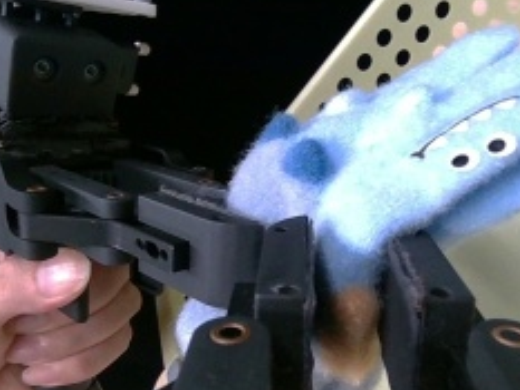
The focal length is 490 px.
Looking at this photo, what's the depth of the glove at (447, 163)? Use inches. ~3.3 inches
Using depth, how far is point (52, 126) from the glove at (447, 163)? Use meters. ~0.163 meters
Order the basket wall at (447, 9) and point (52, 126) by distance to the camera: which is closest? point (52, 126)
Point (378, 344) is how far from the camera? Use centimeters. ~11.0 centimeters
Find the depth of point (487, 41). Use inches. ~4.5 inches
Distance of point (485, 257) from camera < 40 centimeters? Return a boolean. true
